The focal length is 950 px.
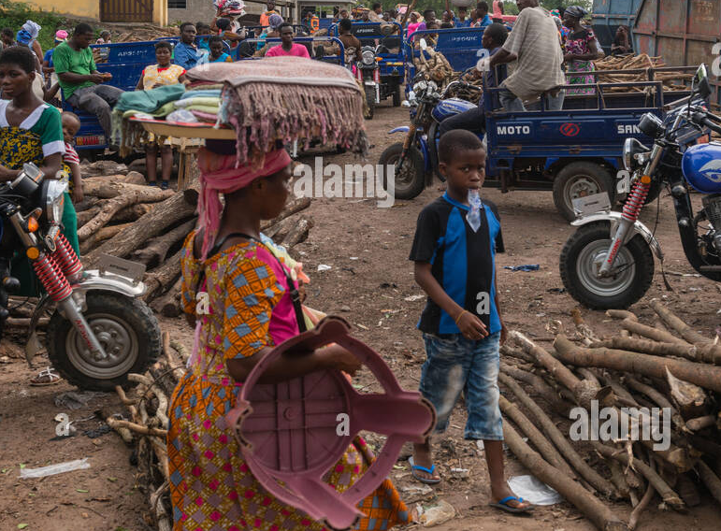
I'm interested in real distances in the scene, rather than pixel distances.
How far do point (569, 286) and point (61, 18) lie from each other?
885 inches

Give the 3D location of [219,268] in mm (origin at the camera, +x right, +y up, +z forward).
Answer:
(-403, -9, 2707)

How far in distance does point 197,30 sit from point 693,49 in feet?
37.1

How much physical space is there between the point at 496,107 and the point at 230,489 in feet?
26.8

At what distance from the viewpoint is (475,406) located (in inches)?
173

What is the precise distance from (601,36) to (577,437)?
19.0 m

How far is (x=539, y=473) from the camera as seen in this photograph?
454 centimetres

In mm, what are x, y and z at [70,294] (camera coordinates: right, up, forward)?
(-1664, -168, 5433)

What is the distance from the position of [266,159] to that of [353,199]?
29.4ft

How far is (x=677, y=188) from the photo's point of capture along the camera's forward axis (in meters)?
6.89

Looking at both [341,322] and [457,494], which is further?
[457,494]

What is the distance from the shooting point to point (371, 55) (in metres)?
18.7

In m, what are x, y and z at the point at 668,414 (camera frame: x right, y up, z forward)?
(1.35, -0.66, 4.24)

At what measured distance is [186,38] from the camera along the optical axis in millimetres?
15674

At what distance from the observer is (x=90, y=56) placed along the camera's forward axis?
39.6 ft

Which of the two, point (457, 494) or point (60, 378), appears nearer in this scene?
point (457, 494)

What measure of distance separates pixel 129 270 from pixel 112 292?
0.26 metres

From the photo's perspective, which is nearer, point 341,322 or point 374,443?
point 341,322

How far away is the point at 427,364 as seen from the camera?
4506mm

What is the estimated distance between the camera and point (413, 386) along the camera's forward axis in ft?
19.9

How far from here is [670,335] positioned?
16.6 feet

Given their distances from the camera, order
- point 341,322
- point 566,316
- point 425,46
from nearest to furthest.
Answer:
point 341,322, point 566,316, point 425,46

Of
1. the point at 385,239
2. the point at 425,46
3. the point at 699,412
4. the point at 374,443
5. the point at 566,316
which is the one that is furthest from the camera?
the point at 425,46
